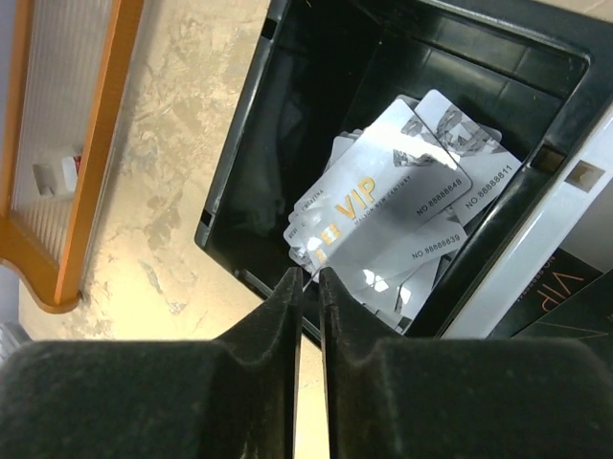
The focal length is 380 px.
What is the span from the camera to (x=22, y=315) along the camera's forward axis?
1.855 feet

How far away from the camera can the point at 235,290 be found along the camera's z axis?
296mm

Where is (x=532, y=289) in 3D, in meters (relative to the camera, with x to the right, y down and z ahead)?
(0.094, 0.023, 0.159)

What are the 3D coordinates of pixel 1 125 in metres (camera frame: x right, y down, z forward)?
(-0.368, -0.129, 0.439)

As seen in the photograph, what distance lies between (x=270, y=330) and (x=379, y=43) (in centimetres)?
17.0

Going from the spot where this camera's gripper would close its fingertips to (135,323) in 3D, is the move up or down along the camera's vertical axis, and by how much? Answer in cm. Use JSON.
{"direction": "down", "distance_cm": 7.6}

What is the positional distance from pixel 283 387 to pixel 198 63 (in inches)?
10.55

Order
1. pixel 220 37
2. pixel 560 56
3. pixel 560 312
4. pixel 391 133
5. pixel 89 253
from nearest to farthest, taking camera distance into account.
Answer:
1. pixel 560 56
2. pixel 560 312
3. pixel 391 133
4. pixel 220 37
5. pixel 89 253

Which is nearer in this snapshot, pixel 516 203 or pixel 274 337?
pixel 274 337

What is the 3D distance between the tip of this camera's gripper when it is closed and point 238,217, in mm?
62

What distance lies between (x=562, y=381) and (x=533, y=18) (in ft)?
0.349

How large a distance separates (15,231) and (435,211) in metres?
0.527

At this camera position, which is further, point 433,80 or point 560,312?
point 433,80

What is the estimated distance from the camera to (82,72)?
36.3cm

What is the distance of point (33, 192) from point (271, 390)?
0.524 meters

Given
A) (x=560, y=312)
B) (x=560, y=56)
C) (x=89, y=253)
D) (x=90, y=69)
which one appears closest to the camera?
(x=560, y=56)

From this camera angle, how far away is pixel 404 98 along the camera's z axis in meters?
0.176

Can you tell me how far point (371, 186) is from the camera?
19.0cm

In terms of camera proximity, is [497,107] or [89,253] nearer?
[497,107]

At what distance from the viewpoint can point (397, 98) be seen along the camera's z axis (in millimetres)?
177

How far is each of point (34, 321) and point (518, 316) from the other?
63.0 cm

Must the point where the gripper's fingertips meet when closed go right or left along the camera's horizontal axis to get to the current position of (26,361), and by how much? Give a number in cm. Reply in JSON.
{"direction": "left", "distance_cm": 2.5}

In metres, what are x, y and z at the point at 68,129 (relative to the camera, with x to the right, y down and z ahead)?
(-0.257, -0.110, 0.390)

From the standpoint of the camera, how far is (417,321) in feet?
0.437

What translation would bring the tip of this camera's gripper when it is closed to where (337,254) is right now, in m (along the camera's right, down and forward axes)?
(0.015, -0.005, 0.060)

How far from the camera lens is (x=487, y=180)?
0.531 ft

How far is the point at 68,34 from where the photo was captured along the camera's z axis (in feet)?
1.195
